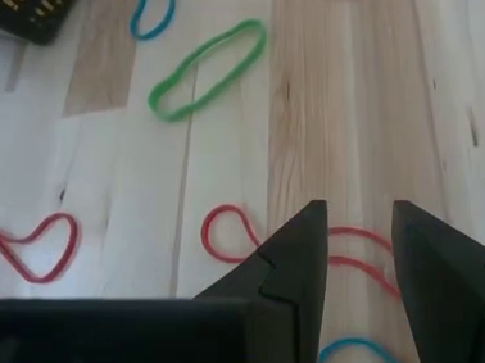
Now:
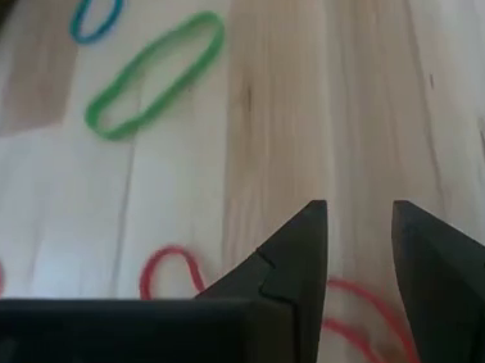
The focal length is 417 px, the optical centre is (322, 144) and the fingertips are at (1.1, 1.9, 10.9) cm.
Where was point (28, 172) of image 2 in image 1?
[97, 146]
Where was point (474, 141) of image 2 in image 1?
[465, 129]
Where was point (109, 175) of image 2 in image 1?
[169, 149]
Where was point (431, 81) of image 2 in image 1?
[434, 83]
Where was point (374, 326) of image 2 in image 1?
[387, 262]
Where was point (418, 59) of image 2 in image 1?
[424, 64]
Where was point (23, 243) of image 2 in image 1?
[96, 202]
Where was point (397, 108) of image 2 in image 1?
[406, 103]
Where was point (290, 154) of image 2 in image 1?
[322, 136]
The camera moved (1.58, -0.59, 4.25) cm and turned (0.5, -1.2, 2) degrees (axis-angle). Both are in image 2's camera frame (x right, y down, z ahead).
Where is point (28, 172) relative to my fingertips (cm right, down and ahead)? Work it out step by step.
In image 1: (97, 146)
Lens distortion: small
With the camera's turn undone = (97, 146) rotated by (-0.5, 1.2, -2) degrees = (108, 157)
Disparity in x = 108 − 28 = 80 px
Pixels from centre = 108 − 322 = -214 px
Depth = (focal length × move right − pixels from centre × move ahead) / disparity = (417 × 1.58 − (-214) × 4.25) / 80 = (658.86 − (-909.5)) / 80 = 1568.36 / 80 = 19.6 cm
Right of the camera ≈ -14.0 cm
Down from the camera ≈ 1.4 cm
From the fingertips = (right, down, depth) − fingertips = (-14.0, 1.4, 19.6) − (1.1, 1.9, 10.9) = (-15.1, -0.5, 8.7) cm
Between the fingers? no
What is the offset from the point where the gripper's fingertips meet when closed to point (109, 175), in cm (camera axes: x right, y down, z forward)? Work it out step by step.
In image 1: (169, 149)
Lens distortion: small
With the camera's turn undone = (169, 149) rotated by (-0.5, 1.2, -2) degrees = (179, 158)
Disparity in x = 179 − 109 = 70 px
Pixels from centre = 179 − 322 = -143 px
Depth = (focal length × move right − pixels from centre × move ahead) / disparity = (417 × 1.58 − (-143) × 4.25) / 70 = (658.86 − (-607.75)) / 70 = 1266.61 / 70 = 18.1 cm
Right of the camera = (x − centre x) × depth / focal length = (109 − 322) × 18.1 / 417 = -9.2 cm
Down from the camera = (y − centre y) × depth / focal length = (175 − 144) × 18.1 / 417 = 1.3 cm
From the fingertips = (right, down, depth) − fingertips = (-9.2, 1.3, 18.1) − (1.1, 1.9, 10.9) = (-10.3, -0.6, 7.2) cm
Between the fingers? no
